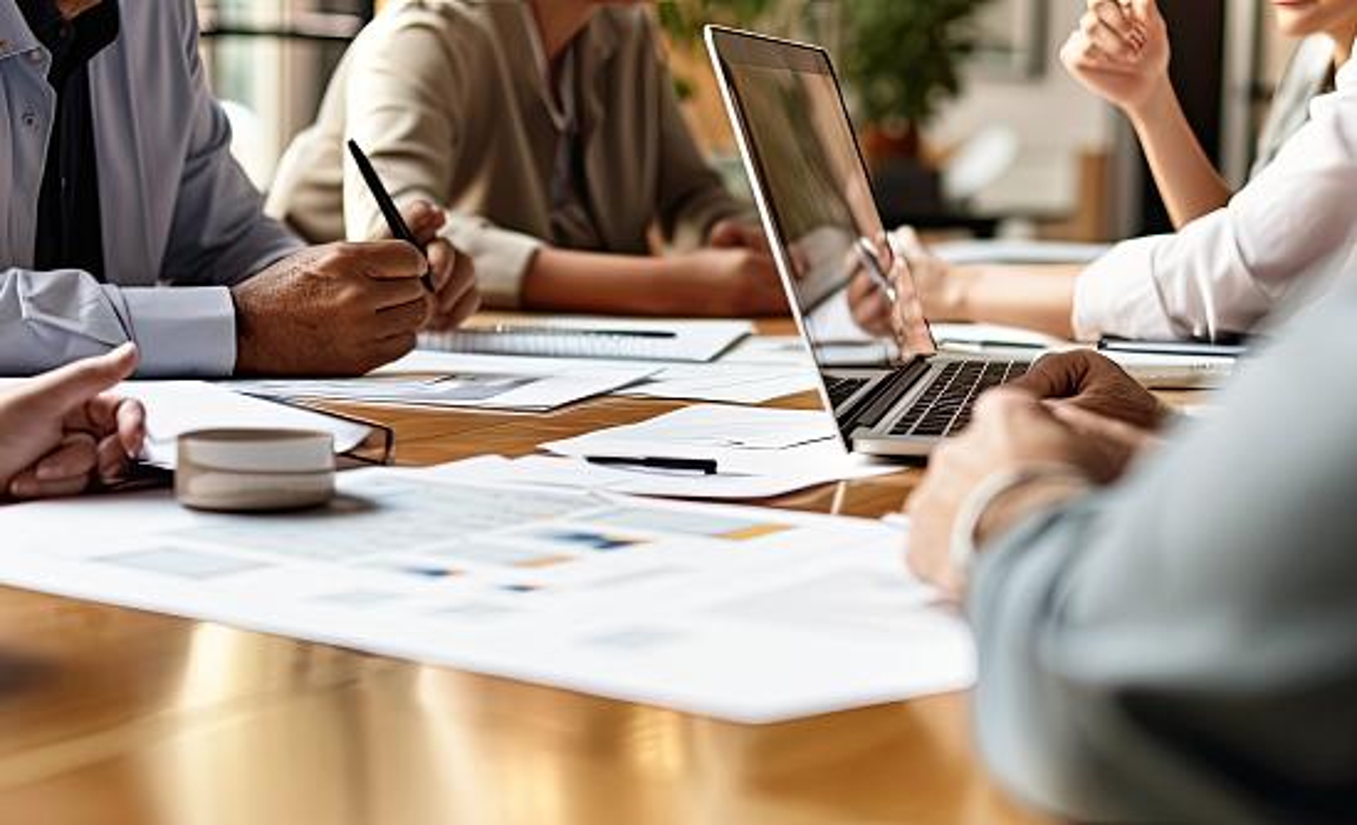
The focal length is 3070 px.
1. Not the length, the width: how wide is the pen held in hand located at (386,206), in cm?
A gripper closing on the pen held in hand located at (386,206) needs an opening of about 0.9 cm.
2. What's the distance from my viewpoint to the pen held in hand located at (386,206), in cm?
The camera sees the pen held in hand located at (386,206) at a depth of 198.0 cm.
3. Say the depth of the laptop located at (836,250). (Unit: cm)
The distance between the lens and the laptop located at (836,250) is 171.0 cm.
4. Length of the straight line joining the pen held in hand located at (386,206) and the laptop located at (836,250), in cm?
The distance separating the pen held in hand located at (386,206) and the laptop located at (836,250) is roughly 38.9 cm.
